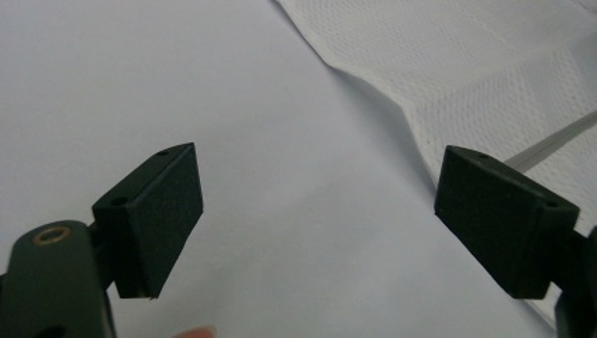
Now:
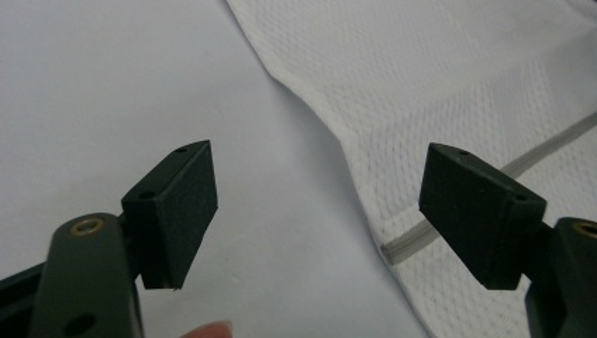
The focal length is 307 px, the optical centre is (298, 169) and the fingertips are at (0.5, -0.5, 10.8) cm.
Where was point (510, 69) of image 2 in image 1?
[539, 56]
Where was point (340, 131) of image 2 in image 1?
[399, 100]
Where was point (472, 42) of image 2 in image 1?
[499, 37]
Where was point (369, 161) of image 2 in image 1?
[427, 126]
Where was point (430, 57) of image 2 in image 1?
[464, 48]
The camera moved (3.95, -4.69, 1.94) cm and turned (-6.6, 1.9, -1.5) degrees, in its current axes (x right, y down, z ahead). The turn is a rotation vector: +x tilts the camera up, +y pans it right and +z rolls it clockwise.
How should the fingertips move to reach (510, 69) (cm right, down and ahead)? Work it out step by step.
Same point in image 1: (539, 56)
Lens distortion: small
Corrected for the turn = (539, 56) rotated by (6.6, -1.9, 1.5) degrees = (538, 24)
Disparity in y = 24 − 69 = -45 px
Pixels from centre = 24 − 169 = -145 px
Depth = (focal length × move down − pixels from centre × move ahead) ÷ disparity = (307 × (-4.69) − (-145) × 1.94) ÷ (-45) = (-1439.83 − (-281.3)) ÷ (-45) = -1158.53 ÷ (-45) = 25.7 cm
Right of the camera ≈ 17.9 cm
Down from the camera ≈ -8.5 cm
Offset = (right, down, depth) − fingertips = (17.9, -8.5, 25.7) − (0.5, -0.5, 10.8) = (17.4, -8.0, 14.9) cm
Is that point where the fingertips would close? no
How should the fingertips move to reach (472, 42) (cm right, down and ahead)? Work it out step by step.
Same point in image 1: (499, 37)
Lens distortion: small
Corrected for the turn = (499, 37) rotated by (6.6, -1.9, 1.5) degrees = (500, 2)
Disparity in y = 2 − 42 = -40 px
Pixels from centre = 2 − 169 = -167 px
Depth = (focal length × move down − pixels from centre × move ahead) ÷ disparity = (307 × (-4.69) − (-167) × 1.94) ÷ (-40) = (-1439.83 − (-323.98)) ÷ (-40) = -1115.85 ÷ (-40) = 27.9 cm
Right of the camera ≈ 15.9 cm
Down from the camera ≈ -11.7 cm
Offset = (right, down, depth) − fingertips = (15.9, -11.7, 27.9) − (0.5, -0.5, 10.8) = (15.4, -11.2, 17.1) cm
Is that point where the fingertips would close? no
